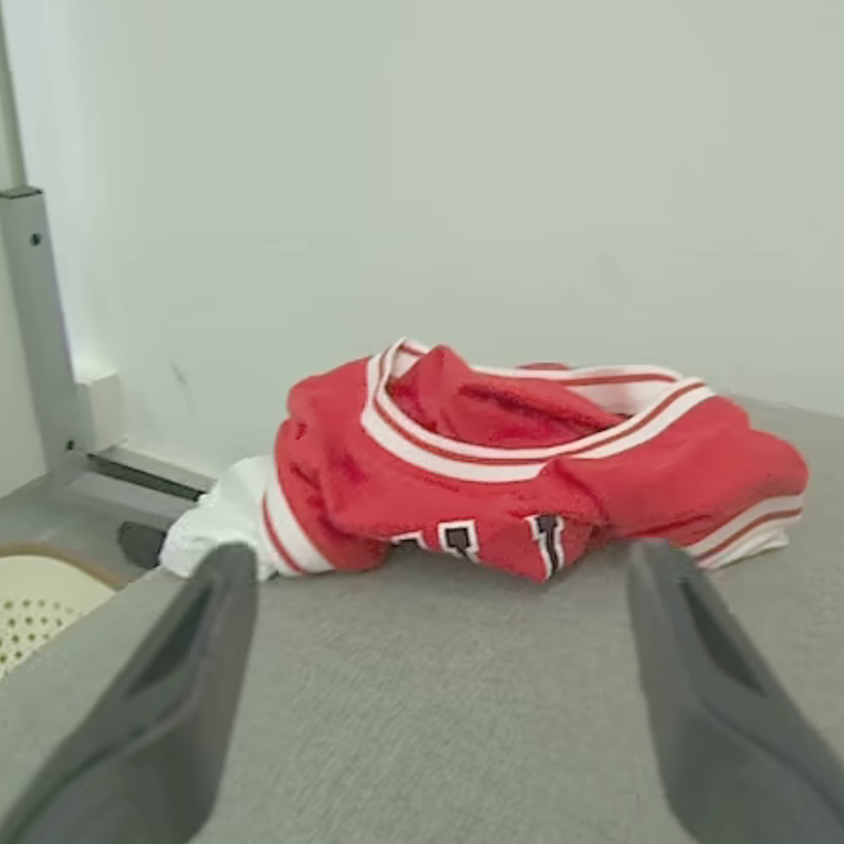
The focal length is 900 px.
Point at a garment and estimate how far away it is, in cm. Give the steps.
Location: (499, 467)
Endpoints: (271, 456), (803, 464)
Span in pixels = sqrt((803 - 271)^2 + (464 - 456)^2) = 532 px
True span ≈ 20.7 cm
Depth = focal length * true span / span in pixels = 900 * 20.7 / 532 = 35.0 cm
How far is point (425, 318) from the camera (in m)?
0.803
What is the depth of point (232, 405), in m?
0.946
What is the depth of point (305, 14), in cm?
74.4
